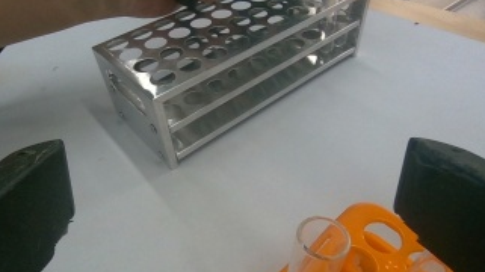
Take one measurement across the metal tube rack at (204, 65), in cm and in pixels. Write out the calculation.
Actual size ≈ 25.9 cm
Edge pixels: (119, 113), (365, 9)
Size in the image = √((365 - 119)² + (113 - 9)²) = 267 px
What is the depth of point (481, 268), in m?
0.065
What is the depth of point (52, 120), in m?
0.330
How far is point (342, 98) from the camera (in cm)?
31.0
